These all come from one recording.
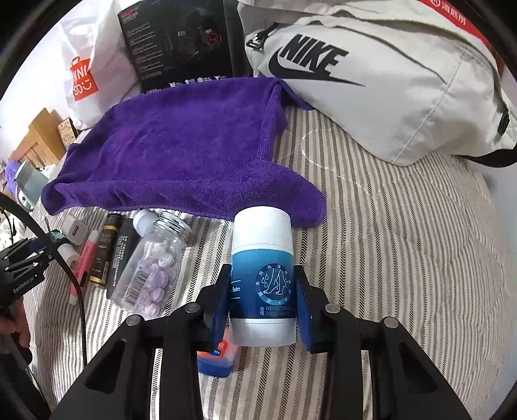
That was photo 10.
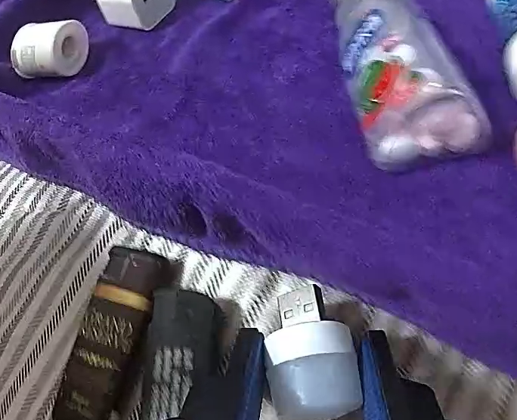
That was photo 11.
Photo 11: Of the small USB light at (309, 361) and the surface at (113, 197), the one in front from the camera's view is the small USB light at (309, 361).
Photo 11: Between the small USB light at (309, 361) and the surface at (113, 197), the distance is 8 centimeters.
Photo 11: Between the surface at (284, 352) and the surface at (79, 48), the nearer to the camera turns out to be the surface at (284, 352).
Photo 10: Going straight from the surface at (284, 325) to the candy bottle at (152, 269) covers 9 centimeters.
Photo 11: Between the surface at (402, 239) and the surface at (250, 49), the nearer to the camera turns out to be the surface at (402, 239).
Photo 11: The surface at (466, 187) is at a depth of 14 centimeters.
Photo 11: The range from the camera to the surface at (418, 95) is 12 centimeters.
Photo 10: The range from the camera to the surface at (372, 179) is 17 centimeters.
